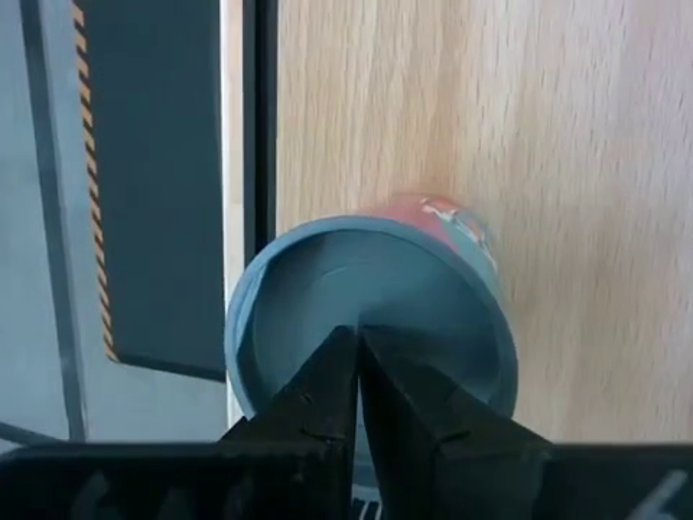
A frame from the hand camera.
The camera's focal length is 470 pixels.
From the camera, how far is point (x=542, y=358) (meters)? 0.165 m.
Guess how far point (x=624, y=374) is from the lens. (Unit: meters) 0.159 m.
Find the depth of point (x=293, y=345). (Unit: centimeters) 11.0 cm.
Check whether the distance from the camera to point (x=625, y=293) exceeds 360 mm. No.
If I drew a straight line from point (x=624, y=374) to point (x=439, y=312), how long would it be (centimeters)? 9.6 cm.
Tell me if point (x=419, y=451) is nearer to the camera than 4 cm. No.
